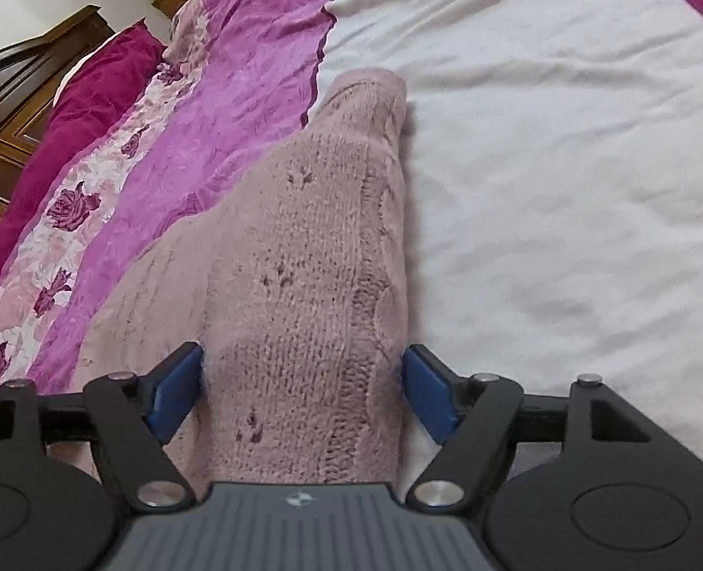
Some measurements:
Between the striped bedspread at (586, 116) and the pink knit sweater at (303, 254), the lens is nearest to the pink knit sweater.
The straight-line distance between the striped bedspread at (586, 116) and the pink knit sweater at (303, 254) is 5.4 inches.
Seen from the camera, the spot at pixel (106, 66) lies further off than the spot at pixel (616, 225) by about 35.9 inches.
The estimated depth of the spot at pixel (686, 149) from the camera is 5.3 inches.
The depth of the spot at pixel (542, 14) is 9.3 inches.
As the crow flies, the spot at pixel (686, 149) to the spot at pixel (106, 66) is 52.2 inches.
The spot at pixel (551, 282) sits 5.7 inches from the camera.
From the viewpoint of this photo, the spot at pixel (593, 186) is 6.1 inches away.
